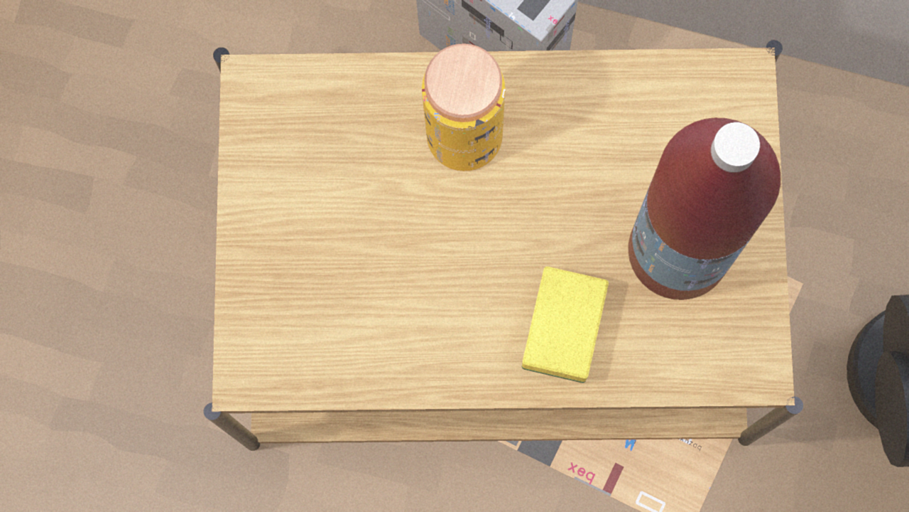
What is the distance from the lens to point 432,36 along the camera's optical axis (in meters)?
1.65

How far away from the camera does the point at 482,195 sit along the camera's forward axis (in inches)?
54.24

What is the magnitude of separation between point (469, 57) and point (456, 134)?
6.4 centimetres

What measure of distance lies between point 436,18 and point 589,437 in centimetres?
44.4

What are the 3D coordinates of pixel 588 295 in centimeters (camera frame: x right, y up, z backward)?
(11.2, -3.3, -132.6)

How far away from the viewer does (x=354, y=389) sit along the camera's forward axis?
1.34 meters

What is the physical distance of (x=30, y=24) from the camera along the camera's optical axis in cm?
168.7

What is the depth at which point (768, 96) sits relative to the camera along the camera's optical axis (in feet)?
4.58

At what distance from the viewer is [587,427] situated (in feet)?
5.14

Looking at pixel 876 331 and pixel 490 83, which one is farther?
pixel 876 331

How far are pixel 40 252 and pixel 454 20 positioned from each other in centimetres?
48.7

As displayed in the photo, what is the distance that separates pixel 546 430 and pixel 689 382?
0.26 meters

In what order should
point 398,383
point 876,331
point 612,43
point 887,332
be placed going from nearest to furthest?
point 398,383
point 887,332
point 876,331
point 612,43

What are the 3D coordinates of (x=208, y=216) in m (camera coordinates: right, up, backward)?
(-0.254, 0.041, -1.637)

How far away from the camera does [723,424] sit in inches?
61.67

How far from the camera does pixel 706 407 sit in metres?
1.34

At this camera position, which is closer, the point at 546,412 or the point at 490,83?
the point at 490,83
